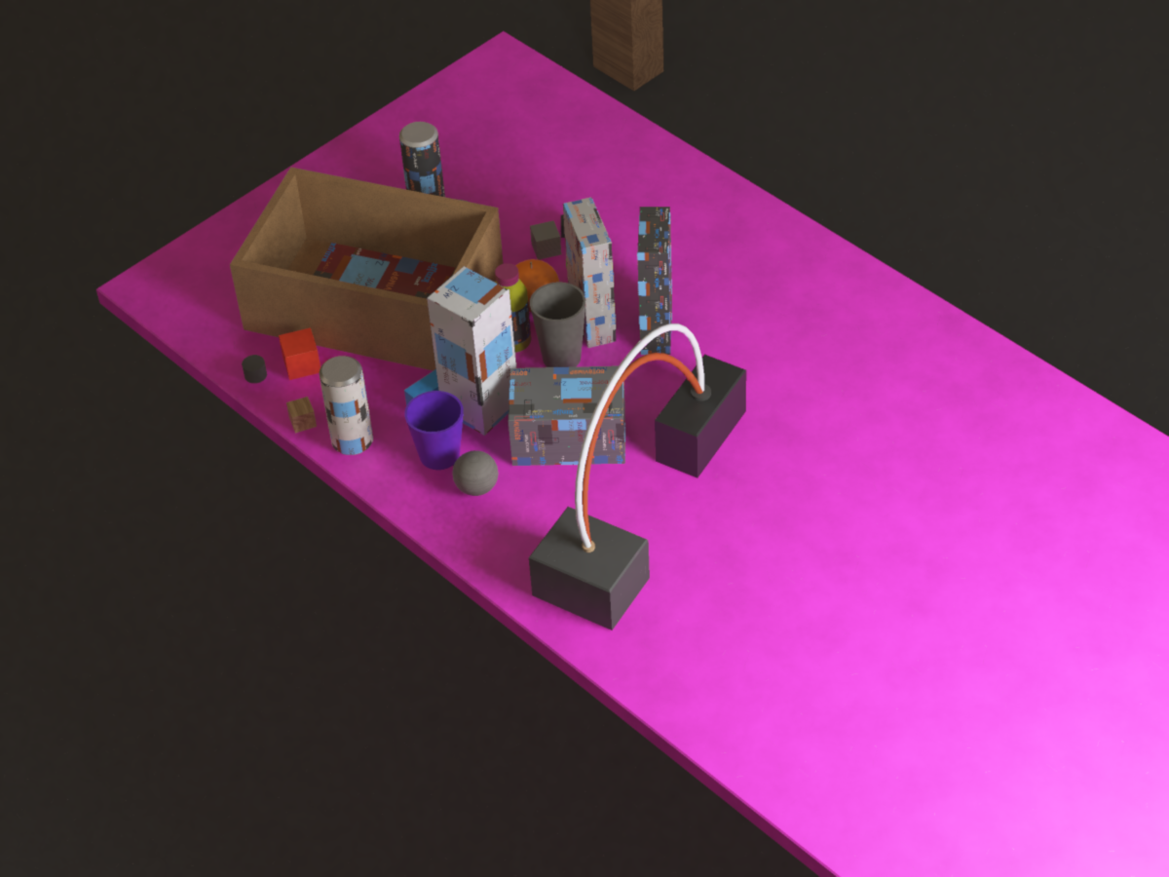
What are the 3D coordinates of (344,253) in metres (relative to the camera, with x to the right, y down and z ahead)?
(-0.328, -0.252, 3.182)

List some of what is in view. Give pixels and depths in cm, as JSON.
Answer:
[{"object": "ball", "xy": [474, 473], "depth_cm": 286.5}, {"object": "can", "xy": [422, 159], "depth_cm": 317.8}]

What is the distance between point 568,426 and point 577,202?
0.313 m

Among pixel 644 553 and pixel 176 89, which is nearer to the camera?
pixel 644 553

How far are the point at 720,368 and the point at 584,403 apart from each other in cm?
18.0

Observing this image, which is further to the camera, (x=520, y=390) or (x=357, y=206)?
(x=357, y=206)

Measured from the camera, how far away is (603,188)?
10.774ft

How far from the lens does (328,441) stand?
2.978 meters

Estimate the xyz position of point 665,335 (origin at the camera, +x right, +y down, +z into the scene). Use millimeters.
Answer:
(106, -134, 3030)

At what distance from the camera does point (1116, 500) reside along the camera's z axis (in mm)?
2856

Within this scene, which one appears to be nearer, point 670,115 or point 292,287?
point 292,287

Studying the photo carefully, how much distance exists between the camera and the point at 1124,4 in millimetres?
4827

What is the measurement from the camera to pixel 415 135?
10.405 feet

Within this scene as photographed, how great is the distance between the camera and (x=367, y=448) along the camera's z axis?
9.718ft

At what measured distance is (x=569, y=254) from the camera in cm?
304.2

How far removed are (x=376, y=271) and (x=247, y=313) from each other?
0.186 metres

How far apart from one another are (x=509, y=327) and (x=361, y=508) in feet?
0.964

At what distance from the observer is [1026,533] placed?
2.827 metres
